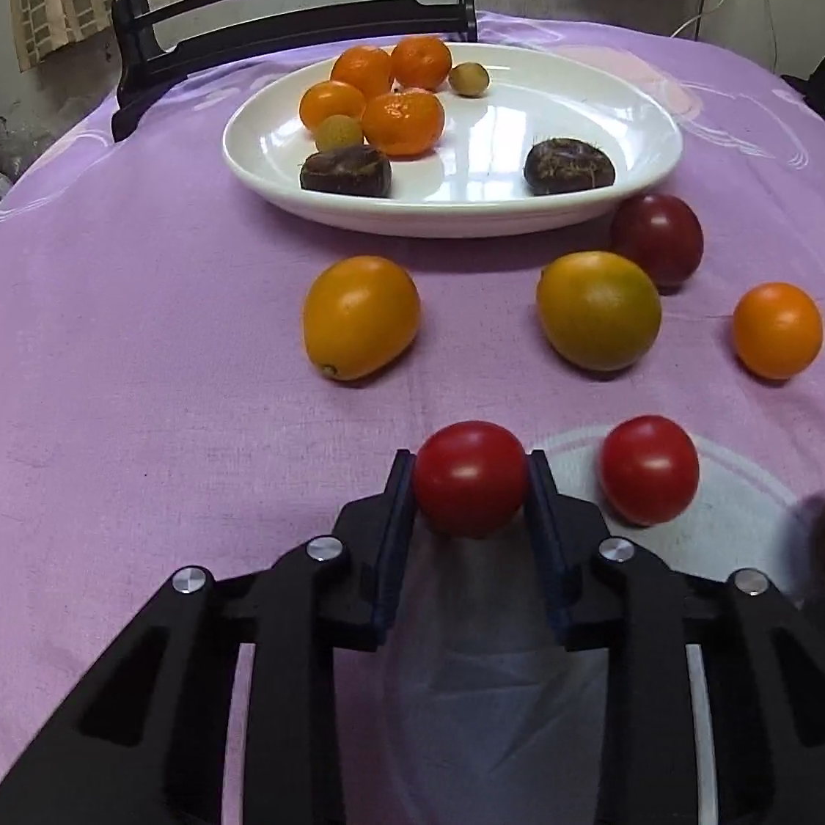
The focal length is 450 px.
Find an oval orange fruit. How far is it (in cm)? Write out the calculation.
Position in the image: (362, 317)
Endpoints: (303, 344), (415, 288)
Apparent span = √((415 - 303)² + (344 - 288)²) = 125 px
Actual span ≈ 3.9 cm
Distance = focal length × actual span / apparent span = 450 × 3.9 / 125 = 14.0 cm
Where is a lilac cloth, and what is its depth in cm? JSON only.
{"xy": [109, 386], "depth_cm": 13.6}
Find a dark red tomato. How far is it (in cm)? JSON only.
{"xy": [657, 239], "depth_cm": 15.7}
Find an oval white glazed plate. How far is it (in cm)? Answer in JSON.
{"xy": [549, 114], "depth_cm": 26.6}
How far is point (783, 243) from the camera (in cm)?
20.7
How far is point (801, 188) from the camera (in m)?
0.24
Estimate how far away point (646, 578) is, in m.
0.07
